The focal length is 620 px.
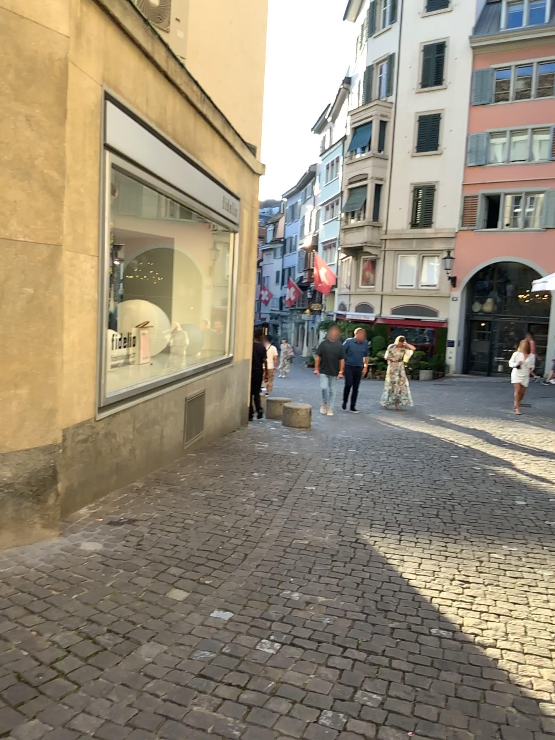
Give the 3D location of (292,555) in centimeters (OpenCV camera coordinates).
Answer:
(10, 125, 400)

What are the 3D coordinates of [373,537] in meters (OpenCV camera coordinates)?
(0.69, 1.26, 4.45)

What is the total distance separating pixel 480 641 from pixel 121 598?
1.76m

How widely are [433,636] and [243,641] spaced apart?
3.06 ft

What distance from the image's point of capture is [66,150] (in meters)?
3.71

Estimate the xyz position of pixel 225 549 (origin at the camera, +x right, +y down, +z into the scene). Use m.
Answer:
(-0.33, 1.21, 4.00)

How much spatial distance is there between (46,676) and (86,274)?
2.68 metres

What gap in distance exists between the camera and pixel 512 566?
13.1ft

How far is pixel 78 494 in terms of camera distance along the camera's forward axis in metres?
4.39

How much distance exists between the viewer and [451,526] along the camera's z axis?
4805 millimetres

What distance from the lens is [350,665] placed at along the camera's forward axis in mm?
2658

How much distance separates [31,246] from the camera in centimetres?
346

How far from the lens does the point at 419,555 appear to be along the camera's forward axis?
4.14m

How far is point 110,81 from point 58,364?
7.18 ft

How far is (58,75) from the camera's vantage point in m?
3.56

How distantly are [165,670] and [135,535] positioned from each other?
5.36ft

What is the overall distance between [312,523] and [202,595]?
1591mm

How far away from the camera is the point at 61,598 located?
3020 mm
